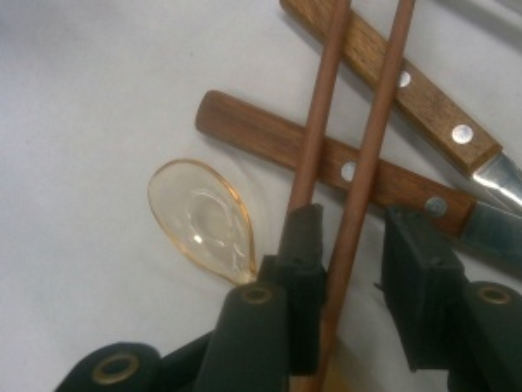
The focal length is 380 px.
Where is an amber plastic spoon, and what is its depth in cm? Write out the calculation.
Position in the image: (203, 215)
Opposite edges: (175, 246), (240, 198)
Span in pixels = √((240 - 175)² + (246 - 198)²) = 81 px
Actual span ≈ 2.9 cm
Distance = focal length × actual span / span in pixels = 380 × 2.9 / 81 = 13.6 cm
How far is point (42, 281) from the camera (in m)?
0.142
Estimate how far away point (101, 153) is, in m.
0.151
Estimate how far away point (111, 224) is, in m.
0.142
